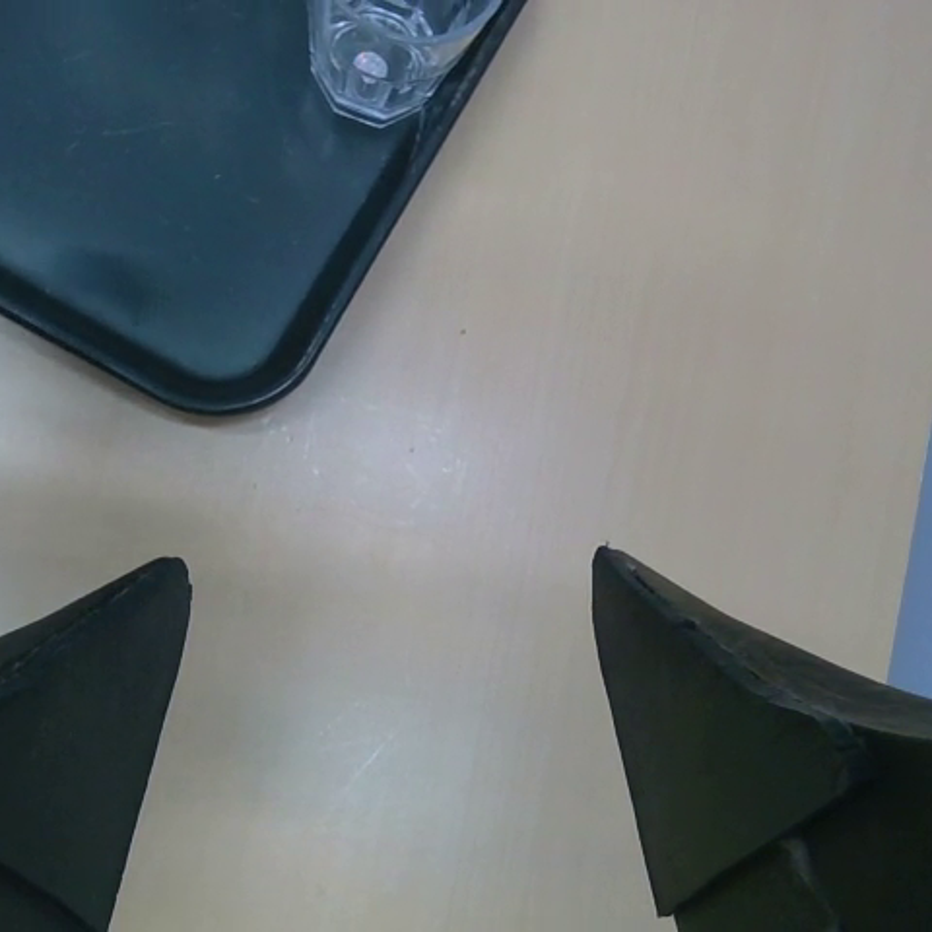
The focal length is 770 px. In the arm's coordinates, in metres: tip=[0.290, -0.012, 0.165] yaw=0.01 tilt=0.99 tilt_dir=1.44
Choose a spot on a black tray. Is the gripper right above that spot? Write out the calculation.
Black tray: at (185, 218)
Going straight down, the gripper lands at: (322, 559)
Offset right in the picture ≈ -0.052 m
Offset up in the picture ≈ 0.125 m
Picture right, in the arm's axes = (cos(yaw), sin(yaw)) = (cos(0.01), sin(0.01)) = (1.000, 0.010)
Picture up, in the arm's axes = (-sin(yaw), cos(yaw)) = (-0.010, 1.000)
Move = offset right · picture right + offset up · picture up = -0.052 · (1.000, 0.010) + 0.125 · (-0.010, 1.000) = (-0.053, 0.124) m
Target = tip + move = (0.290, -0.012) + (-0.053, 0.124) = (0.237, 0.112) m
Length of the move = √((-0.053)² + 0.124²) = 0.135 m
Lined up (within 0.02 m)? 0.135 ≥ 0.02, so no
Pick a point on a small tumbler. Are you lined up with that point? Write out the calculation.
Small tumbler: at (383, 53)
Going straight down, the gripper lands at: (322, 559)
Offset right in the picture ≈ 0.021 m
Offset up in the picture ≈ 0.193 m
Picture right, in the arm's axes = (cos(yaw), sin(yaw)) = (cos(0.01), sin(0.01)) = (1.000, 0.010)
Picture up, in the arm's axes = (-sin(yaw), cos(yaw)) = (-0.010, 1.000)
Move = offset right · picture right + offset up · picture up = 0.021 · (1.000, 0.010) + 0.193 · (-0.010, 1.000) = (0.019, 0.193) m
Target = tip + move = (0.290, -0.012) + (0.019, 0.193) = (0.309, 0.181) m
Length of the move = √(0.019² + 0.193²) = 0.194 m
Lined up (within 0.02 m)? 0.194 ≥ 0.02, so no
